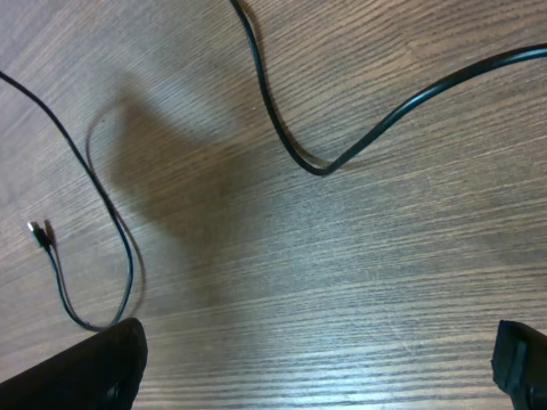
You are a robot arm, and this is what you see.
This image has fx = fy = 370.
how much do we shift the wrist sideways to center the fingers on the small plug at [41, 238]
Measure in cm. Reply in plain English. Answer: 24.4 cm left to line up with the small plug at [41, 238].
find the forward offset of the small plug at [41, 238] from the fingertips along the approach axis
Measure in cm. Tell me briefly. Answer: I'd say 19.9 cm.
